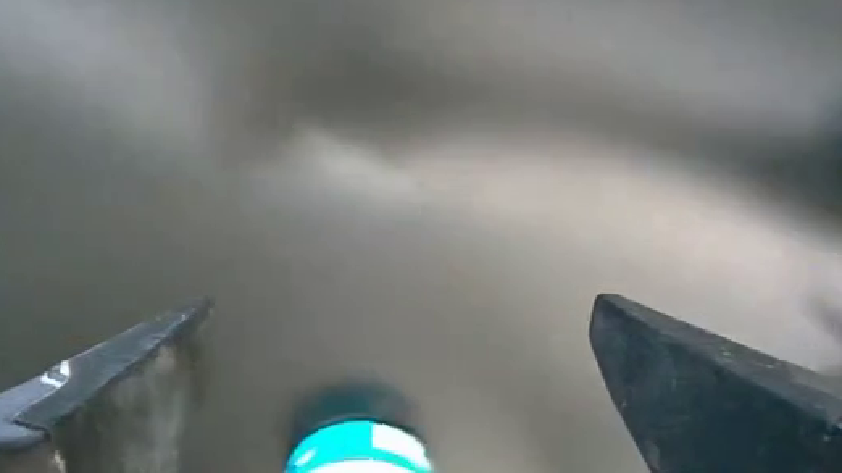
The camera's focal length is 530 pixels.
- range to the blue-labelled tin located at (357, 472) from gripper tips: 20 centimeters.
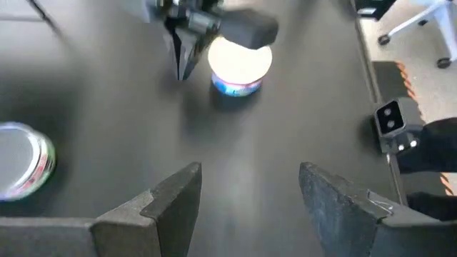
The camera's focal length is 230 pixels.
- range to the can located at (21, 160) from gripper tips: 29 centimeters.
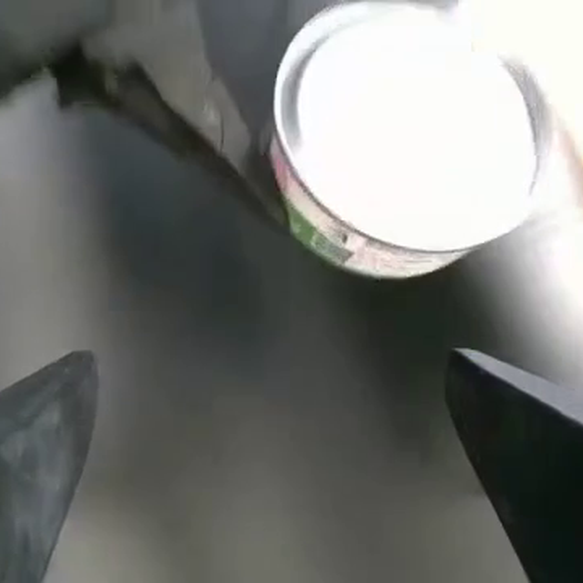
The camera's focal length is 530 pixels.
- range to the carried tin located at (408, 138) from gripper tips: 9 centimeters.
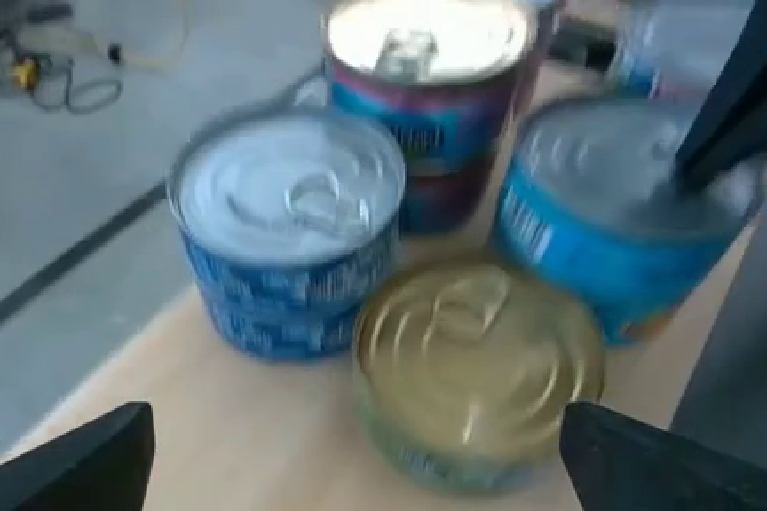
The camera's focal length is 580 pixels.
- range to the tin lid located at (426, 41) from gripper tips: 17 centimeters.
